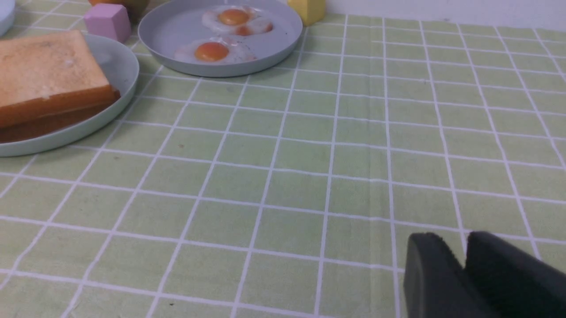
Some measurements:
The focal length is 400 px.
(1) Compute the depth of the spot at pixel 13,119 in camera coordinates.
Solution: approx. 31.2cm
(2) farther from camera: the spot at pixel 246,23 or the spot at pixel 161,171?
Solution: the spot at pixel 246,23
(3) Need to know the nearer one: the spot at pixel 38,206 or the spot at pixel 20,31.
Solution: the spot at pixel 38,206
